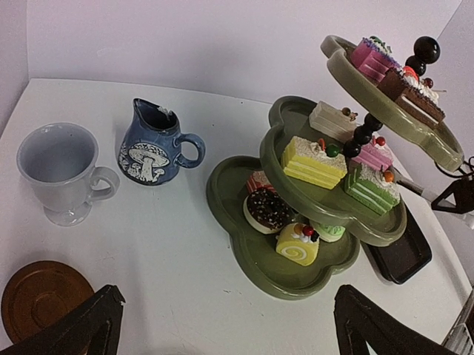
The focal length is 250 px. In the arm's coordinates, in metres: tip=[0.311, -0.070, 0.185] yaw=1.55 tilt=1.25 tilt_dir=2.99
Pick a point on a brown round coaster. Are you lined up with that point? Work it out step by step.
Brown round coaster: at (45, 290)
Where the gripper would land if it went straight down: (164, 342)
Gap right in the picture ≈ -0.132 m
Gap up in the picture ≈ 0.022 m
Picture right, in the arm's axes = (cos(yaw), sin(yaw)) = (cos(1.55), sin(1.55)) = (0.021, 1.000)
Picture up, in the arm's axes = (-sin(yaw), cos(yaw)) = (-1.000, 0.021)
Move = gap right × picture right + gap up × picture up = -0.132 × (0.021, 1.000) + 0.022 × (-1.000, 0.021) = (-0.025, -0.132) m
New position = tip + move = (0.311, -0.070) + (-0.025, -0.132) = (0.286, -0.202) m
Length of the move = √((-0.025)² + (-0.132)²) = 0.134 m
Lined up (within 0.02 m)? 0.134 ≥ 0.02, so no
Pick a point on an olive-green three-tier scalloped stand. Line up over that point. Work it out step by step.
Olive-green three-tier scalloped stand: at (284, 279)
Where the gripper would land if it went straight down: (164, 342)
Gap right in the picture ≈ 0.146 m
Gap up in the picture ≈ 0.092 m
Picture right, in the arm's axes = (cos(yaw), sin(yaw)) = (cos(1.55), sin(1.55)) = (0.021, 1.000)
Picture up, in the arm's axes = (-sin(yaw), cos(yaw)) = (-1.000, 0.021)
Move = gap right × picture right + gap up × picture up = 0.146 × (0.021, 1.000) + 0.092 × (-1.000, 0.021) = (-0.089, 0.148) m
New position = tip + move = (0.311, -0.070) + (-0.089, 0.148) = (0.222, 0.078) m
Length of the move = √((-0.089)² + 0.148²) = 0.173 m
Lined up already (within 0.02 m)? 0.173 ≥ 0.02, so no
